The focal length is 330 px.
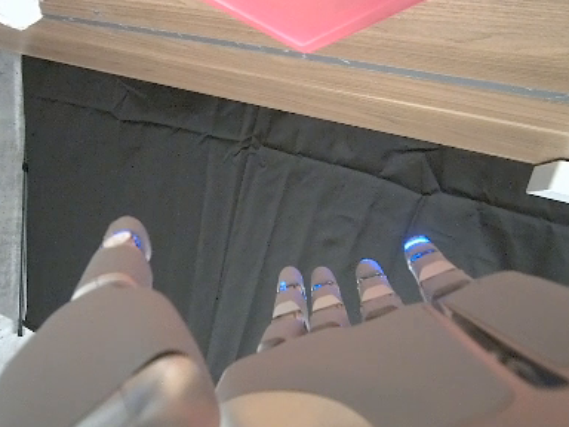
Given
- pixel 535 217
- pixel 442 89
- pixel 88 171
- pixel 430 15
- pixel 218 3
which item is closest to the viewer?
pixel 218 3

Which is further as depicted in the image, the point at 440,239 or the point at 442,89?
the point at 440,239

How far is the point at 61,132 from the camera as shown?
3.105 feet

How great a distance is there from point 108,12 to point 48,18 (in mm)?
178

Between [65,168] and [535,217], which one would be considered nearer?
[535,217]

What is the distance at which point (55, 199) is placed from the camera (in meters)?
0.98

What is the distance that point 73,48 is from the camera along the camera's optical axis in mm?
649

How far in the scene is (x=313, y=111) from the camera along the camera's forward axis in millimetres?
656

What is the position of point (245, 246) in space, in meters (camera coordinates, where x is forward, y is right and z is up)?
(0.844, -0.107, -0.082)

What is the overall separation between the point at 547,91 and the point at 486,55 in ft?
0.28

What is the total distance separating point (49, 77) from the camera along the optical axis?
934mm

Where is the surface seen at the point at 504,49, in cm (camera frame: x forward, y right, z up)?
(32.7, 18.5, 12.7)

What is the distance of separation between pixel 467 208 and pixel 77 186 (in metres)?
1.04

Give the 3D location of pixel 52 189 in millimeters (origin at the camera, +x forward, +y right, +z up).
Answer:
(985, -760, 75)

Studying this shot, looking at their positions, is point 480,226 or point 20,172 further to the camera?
point 20,172

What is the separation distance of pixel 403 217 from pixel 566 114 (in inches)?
14.13

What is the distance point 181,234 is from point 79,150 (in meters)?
0.41

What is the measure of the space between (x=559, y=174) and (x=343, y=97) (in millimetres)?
340

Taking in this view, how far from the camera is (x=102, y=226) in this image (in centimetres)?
94.2

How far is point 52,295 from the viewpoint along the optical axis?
103.1 cm

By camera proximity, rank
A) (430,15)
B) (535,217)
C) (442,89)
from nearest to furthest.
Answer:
1. (430,15)
2. (442,89)
3. (535,217)

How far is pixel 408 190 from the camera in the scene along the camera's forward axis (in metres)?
0.75

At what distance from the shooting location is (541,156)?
581 millimetres
